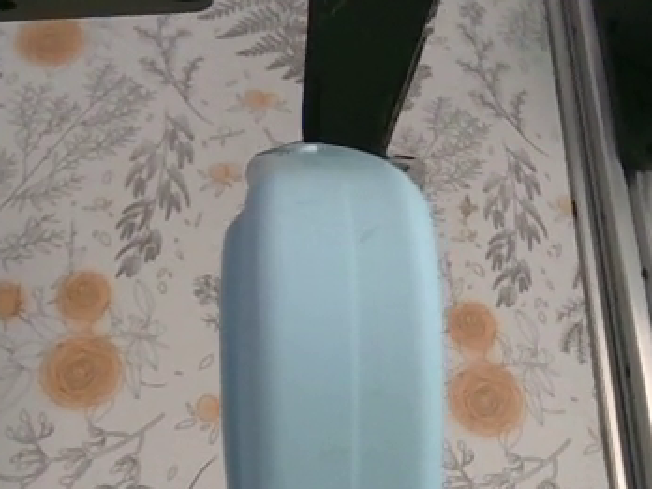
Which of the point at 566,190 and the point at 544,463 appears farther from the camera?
the point at 566,190

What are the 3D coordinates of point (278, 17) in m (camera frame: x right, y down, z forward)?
(-0.031, -0.144, 0.524)

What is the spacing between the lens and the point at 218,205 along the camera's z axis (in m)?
0.45

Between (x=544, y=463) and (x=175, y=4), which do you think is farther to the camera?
(x=544, y=463)

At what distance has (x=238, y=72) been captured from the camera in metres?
0.50

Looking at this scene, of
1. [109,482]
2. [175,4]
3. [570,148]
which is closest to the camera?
[175,4]

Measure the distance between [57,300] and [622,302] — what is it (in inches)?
12.01

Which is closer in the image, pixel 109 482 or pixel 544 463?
pixel 109 482

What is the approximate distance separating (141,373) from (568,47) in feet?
1.15

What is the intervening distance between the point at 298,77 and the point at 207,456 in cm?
23.9

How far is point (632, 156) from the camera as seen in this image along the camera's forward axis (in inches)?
19.36

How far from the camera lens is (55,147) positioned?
455mm

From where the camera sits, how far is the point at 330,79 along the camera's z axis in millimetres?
118

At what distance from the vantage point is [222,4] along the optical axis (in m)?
0.52

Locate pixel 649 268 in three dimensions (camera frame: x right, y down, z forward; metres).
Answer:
(0.184, 0.014, 0.465)

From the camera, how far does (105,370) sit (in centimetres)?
39.5

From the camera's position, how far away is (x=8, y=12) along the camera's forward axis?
0.16 m

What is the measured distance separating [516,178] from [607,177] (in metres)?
0.06

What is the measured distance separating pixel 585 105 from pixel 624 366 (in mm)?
175

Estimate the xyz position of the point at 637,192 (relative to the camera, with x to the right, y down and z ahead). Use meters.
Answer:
(0.187, -0.031, 0.491)

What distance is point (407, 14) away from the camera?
11.5 centimetres

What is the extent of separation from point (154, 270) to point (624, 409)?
0.26 metres

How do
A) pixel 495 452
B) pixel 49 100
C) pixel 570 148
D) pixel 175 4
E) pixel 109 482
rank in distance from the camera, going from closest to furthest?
pixel 175 4 → pixel 109 482 → pixel 495 452 → pixel 49 100 → pixel 570 148
